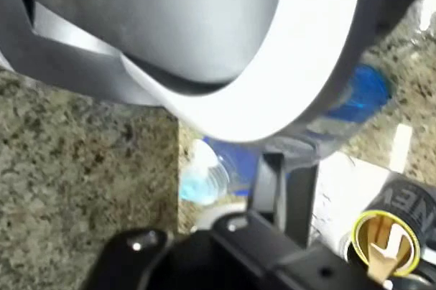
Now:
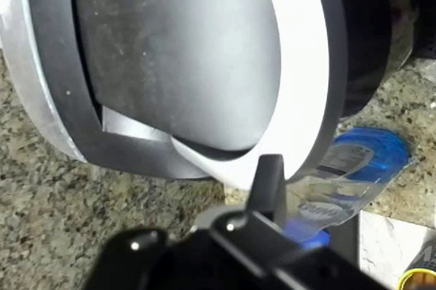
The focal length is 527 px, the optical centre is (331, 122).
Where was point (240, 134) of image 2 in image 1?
[215, 62]
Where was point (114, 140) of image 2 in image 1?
[49, 47]
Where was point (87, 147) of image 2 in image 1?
[13, 52]
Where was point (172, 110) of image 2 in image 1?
[124, 18]
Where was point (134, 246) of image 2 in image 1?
on the gripper
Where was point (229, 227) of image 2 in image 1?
on the gripper
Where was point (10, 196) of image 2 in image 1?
out of view
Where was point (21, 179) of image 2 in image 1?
out of view
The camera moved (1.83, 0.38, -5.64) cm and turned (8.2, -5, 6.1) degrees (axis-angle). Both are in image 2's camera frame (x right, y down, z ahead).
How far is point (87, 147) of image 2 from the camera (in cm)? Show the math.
In image 1: (13, 52)
Lens distortion: small
Corrected for the turn = (13, 52) rotated by (-8.2, 5, -6.1) degrees = (72, 159)
Parallax in x = 72 − 87 = -15 px
Pixels from centre = 72 − 331 = -259 px
Depth = (focal length × move right − pixels from centre × move ahead) / parallax = (527 × 1.83 − (-259) × (-5.64)) / (-15) = (964.41 − 1460.76) / (-15) = -496.35 / (-15) = 33.1 cm
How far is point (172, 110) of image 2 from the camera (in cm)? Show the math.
In image 1: (124, 18)
Lens distortion: small
Corrected for the turn = (124, 18) rotated by (-8.2, 5, -6.1) degrees = (173, 116)
Parallax in y = 116 − 110 = 6 px, too small to triangulate
Depth by eye ≈ 26.4 cm
